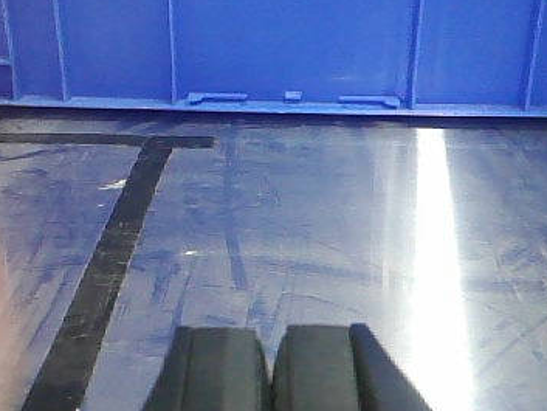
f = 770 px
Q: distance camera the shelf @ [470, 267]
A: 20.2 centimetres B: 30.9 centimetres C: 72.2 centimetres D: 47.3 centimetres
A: B
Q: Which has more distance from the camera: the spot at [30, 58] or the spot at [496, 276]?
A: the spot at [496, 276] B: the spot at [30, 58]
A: B
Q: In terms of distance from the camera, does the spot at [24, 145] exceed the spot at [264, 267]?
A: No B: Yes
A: B
